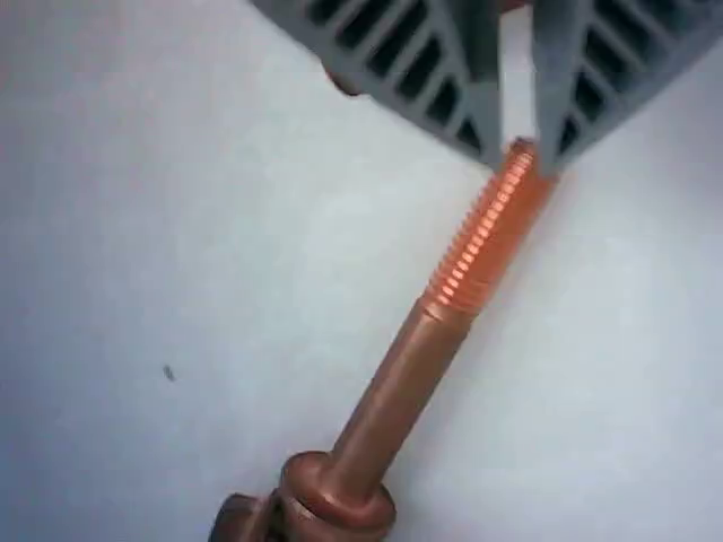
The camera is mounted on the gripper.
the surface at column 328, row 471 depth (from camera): 14.3 centimetres
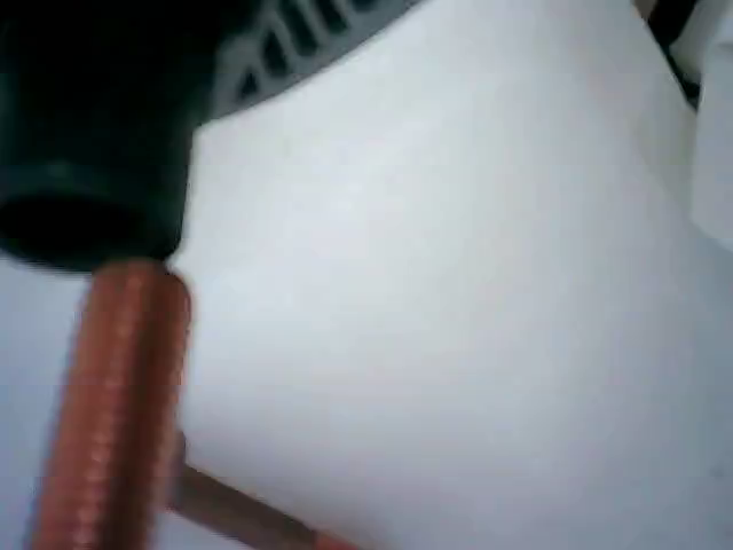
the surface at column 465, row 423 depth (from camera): 21.1 centimetres
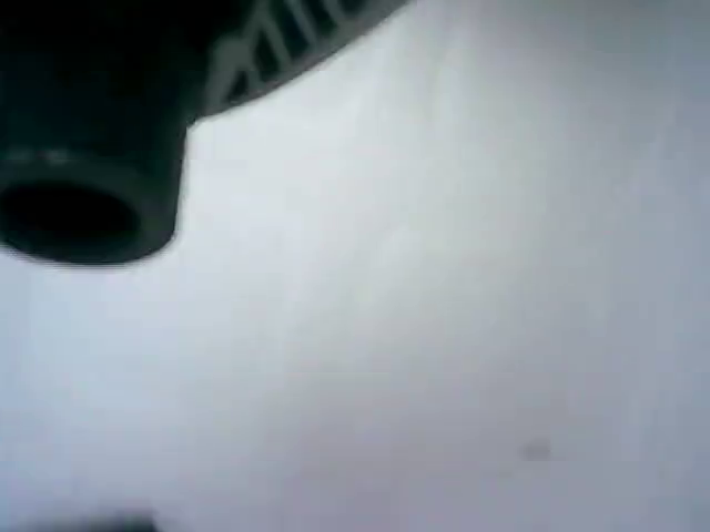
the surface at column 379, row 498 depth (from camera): 25.5 centimetres
